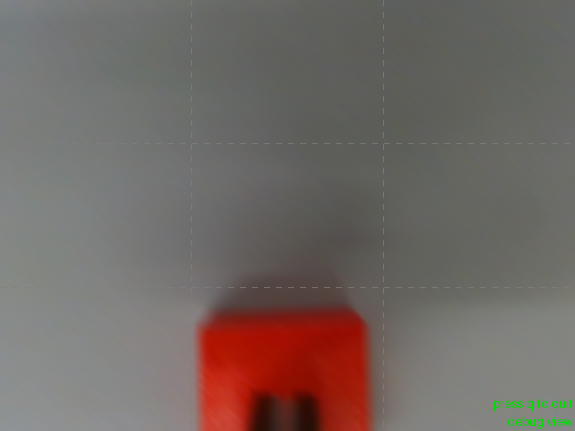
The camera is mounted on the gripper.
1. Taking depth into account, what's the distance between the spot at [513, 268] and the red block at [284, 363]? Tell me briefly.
Approximately 74 mm.
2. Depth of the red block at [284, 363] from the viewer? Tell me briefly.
Approximately 147 mm.
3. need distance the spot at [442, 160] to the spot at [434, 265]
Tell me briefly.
Just about 31 mm.
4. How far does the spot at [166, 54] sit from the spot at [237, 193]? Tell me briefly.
Roughly 45 mm.
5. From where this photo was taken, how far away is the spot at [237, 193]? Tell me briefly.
Approximately 166 mm.
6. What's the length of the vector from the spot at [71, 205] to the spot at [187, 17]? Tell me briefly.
Estimated: 63 mm.
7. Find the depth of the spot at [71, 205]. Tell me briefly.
Its depth is about 164 mm.
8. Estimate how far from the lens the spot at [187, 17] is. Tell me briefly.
166 mm from the camera.
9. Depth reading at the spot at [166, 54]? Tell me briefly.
Somewhere near 166 mm.
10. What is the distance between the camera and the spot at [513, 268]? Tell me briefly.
Roughly 168 mm from the viewpoint.
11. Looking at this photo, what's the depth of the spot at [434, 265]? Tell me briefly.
That's 168 mm.
